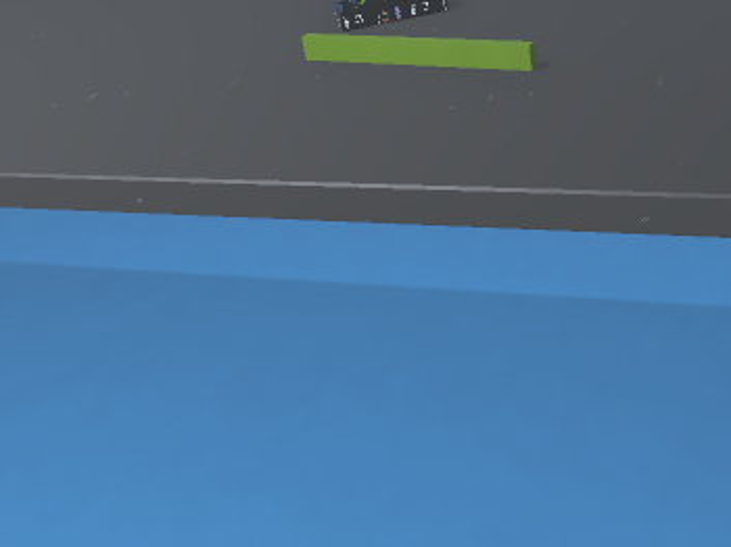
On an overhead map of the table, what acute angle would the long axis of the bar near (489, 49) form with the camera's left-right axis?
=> approximately 32 degrees
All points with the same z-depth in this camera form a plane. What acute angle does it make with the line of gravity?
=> approximately 28 degrees
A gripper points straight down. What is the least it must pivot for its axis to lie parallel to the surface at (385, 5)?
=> approximately 0 degrees
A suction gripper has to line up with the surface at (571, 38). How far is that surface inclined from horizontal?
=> approximately 0 degrees
